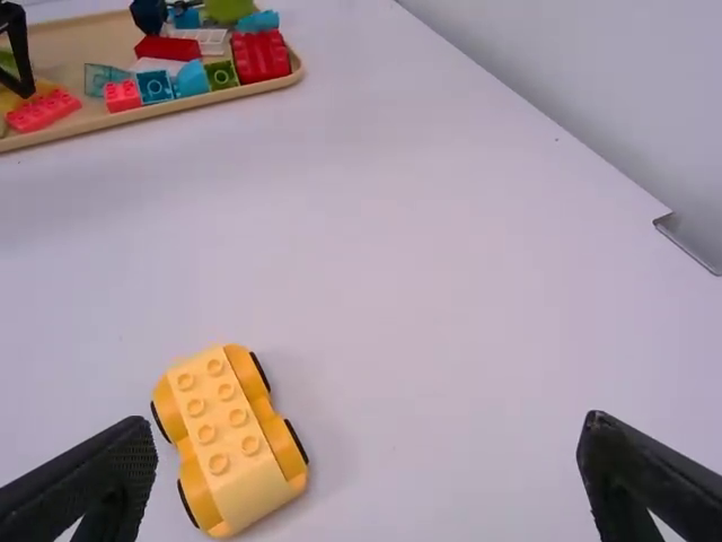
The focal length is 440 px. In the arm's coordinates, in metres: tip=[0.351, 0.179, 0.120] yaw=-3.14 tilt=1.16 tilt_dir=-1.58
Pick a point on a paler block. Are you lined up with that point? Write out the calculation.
Paler block: pixel (244, 462)
Where the gripper would land if it went straight down: below the image
Offset right in the image ~ -0.055 m
Offset up in the image ~ 0.033 m
Image right, in the arm's axes = (cos(yaw), sin(yaw)) = (cos(-3.14), sin(-3.14)) = (-1.000, -0.002)
Image up, in the arm's axes = (-sin(yaw), cos(yaw)) = (0.002, -1.000)
Move = offset right * image right + offset up * image up = -0.055 * (-1.000, -0.002) + 0.033 * (0.002, -1.000) = (0.055, -0.033) m
New position = tip + move = (0.351, 0.179) + (0.055, -0.033) = (0.406, 0.146) m
Length of the move = sqrt(0.055**2 + (-0.033)**2) = 0.064 m
Lined up (within 0.02 m)? 0.064 >= 0.02, so no
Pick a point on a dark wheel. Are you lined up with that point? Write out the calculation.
Dark wheel: pixel (289, 426)
Where the gripper would land if it went straight down: below the image
Offset right in the image ~ -0.037 m
Offset up in the image ~ 0.055 m
Image right, in the arm's axes = (cos(yaw), sin(yaw)) = (cos(-3.14), sin(-3.14)) = (-1.000, -0.002)
Image up, in the arm's axes = (-sin(yaw), cos(yaw)) = (0.002, -1.000)
Move = offset right * image right + offset up * image up = -0.037 * (-1.000, -0.002) + 0.055 * (0.002, -1.000) = (0.037, -0.055) m
New position = tip + move = (0.351, 0.179) + (0.037, -0.055) = (0.388, 0.124) m
Length of the move = sqrt(0.037**2 + (-0.055)**2) = 0.066 m
Lined up (within 0.02 m)? 0.066 >= 0.02, so no
